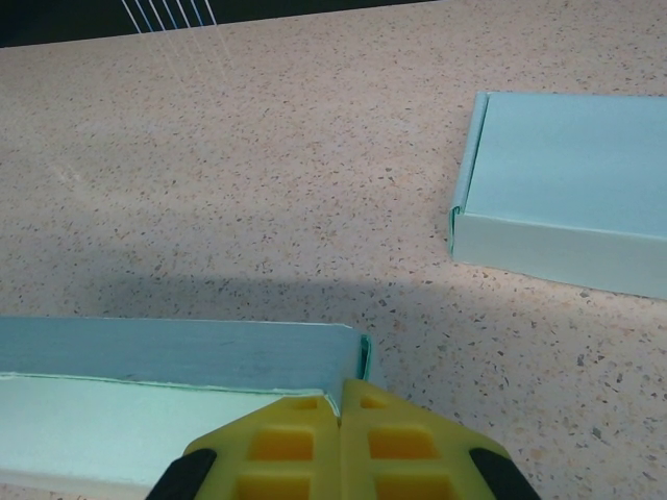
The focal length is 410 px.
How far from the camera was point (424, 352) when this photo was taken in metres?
0.205

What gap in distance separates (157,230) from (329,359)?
241 millimetres

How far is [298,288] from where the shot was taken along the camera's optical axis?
24.3 centimetres

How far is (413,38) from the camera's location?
15.18 inches

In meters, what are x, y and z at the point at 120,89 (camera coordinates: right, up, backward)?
(-0.234, 0.180, -0.440)

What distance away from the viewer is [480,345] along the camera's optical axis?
7.93 inches

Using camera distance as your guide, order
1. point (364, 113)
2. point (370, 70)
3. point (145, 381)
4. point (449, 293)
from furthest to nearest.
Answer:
point (370, 70) > point (364, 113) > point (449, 293) > point (145, 381)

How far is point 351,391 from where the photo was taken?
0.281 ft

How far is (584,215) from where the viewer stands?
0.186 meters

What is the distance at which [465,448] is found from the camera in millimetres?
63

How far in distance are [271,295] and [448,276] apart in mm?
103

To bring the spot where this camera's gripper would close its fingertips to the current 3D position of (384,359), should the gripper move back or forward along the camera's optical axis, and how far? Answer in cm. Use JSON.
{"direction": "forward", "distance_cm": 11.4}

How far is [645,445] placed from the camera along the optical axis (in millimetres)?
165

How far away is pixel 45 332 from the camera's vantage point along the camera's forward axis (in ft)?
0.419

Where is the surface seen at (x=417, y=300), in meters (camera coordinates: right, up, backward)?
(0.045, -0.025, -0.223)

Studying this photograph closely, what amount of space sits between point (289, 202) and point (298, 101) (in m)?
0.122

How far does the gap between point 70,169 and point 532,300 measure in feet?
1.275

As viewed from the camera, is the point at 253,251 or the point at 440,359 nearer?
the point at 440,359

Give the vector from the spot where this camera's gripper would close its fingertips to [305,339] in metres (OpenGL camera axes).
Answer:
(-0.009, 0.012, -0.014)

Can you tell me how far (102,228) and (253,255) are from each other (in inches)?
5.27

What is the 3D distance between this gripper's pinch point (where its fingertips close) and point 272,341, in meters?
0.026

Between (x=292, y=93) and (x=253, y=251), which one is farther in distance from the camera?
(x=292, y=93)

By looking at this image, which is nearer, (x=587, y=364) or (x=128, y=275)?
(x=587, y=364)

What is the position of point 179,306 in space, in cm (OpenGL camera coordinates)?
(-9.6, -3.2, -25.1)

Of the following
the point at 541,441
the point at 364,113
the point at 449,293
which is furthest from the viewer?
the point at 364,113

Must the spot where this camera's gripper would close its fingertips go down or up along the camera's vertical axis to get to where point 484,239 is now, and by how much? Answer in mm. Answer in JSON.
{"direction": "up", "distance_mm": 42}

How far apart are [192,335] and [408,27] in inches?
15.46
